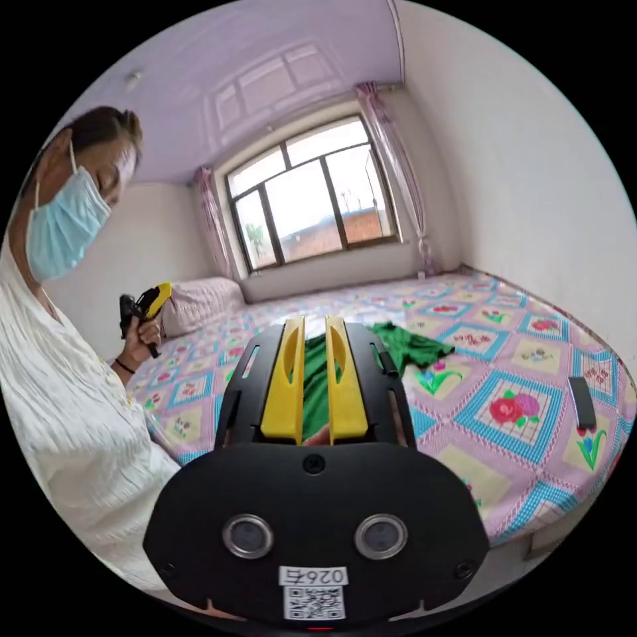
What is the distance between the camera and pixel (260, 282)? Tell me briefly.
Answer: Estimated at 2.39 m.
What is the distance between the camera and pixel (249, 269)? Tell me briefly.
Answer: Estimated at 2.65 m.
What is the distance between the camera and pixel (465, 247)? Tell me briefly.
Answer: Estimated at 1.44 m.
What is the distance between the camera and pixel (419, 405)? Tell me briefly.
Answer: Estimated at 0.42 m.
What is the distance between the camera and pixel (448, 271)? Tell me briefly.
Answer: Estimated at 1.68 m.
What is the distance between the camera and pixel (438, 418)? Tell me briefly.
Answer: Estimated at 0.36 m.
